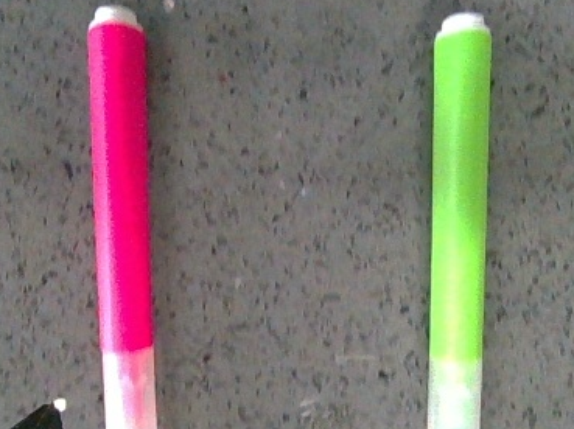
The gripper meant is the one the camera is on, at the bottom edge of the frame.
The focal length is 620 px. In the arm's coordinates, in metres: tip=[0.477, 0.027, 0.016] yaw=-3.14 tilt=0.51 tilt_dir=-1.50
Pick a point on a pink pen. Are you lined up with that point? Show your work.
Pink pen: at (115, 39)
Going straight down, the gripper lands at: (297, 359)
Gap right in the picture ~ -0.052 m
Gap up in the picture ~ 0.089 m
Picture right, in the arm's axes = (cos(yaw), sin(yaw)) = (cos(-3.14), sin(-3.14)) = (-1.000, -0.002)
Picture up, in the arm's axes = (-sin(yaw), cos(yaw)) = (0.002, -1.000)
Move = gap right * picture right + gap up * picture up = -0.052 * (-1.000, -0.002) + 0.089 * (0.002, -1.000) = (0.052, -0.089) m
New position = tip + move = (0.477, 0.027) + (0.052, -0.089) = (0.529, -0.062) m
Distance to move = sqrt(0.052**2 + (-0.089)**2) = 0.103 m
Lined up (within 0.02 m)? 0.103 >= 0.02, so no
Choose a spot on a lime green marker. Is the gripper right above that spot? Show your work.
Lime green marker: at (462, 58)
Going straight down, the gripper lands at: (297, 359)
Gap right in the picture ~ 0.042 m
Gap up in the picture ~ 0.085 m
Picture right, in the arm's axes = (cos(yaw), sin(yaw)) = (cos(-3.14), sin(-3.14)) = (-1.000, -0.002)
Picture up, in the arm's axes = (-sin(yaw), cos(yaw)) = (0.002, -1.000)
Move = gap right * picture right + gap up * picture up = 0.042 * (-1.000, -0.002) + 0.085 * (0.002, -1.000) = (-0.042, -0.085) m
New position = tip + move = (0.477, 0.027) + (-0.042, -0.085) = (0.435, -0.058) m
Distance to move = sqrt((-0.042)**2 + (-0.085)**2) = 0.095 m
Lined up (within 0.02 m)? 0.095 >= 0.02, so no
